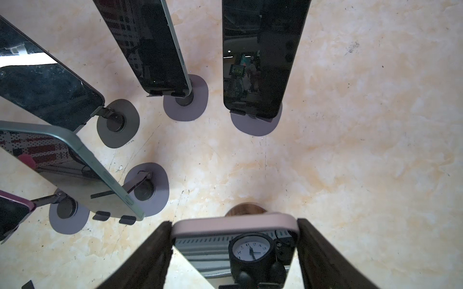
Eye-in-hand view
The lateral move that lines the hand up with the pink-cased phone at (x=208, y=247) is 0.014 m left.
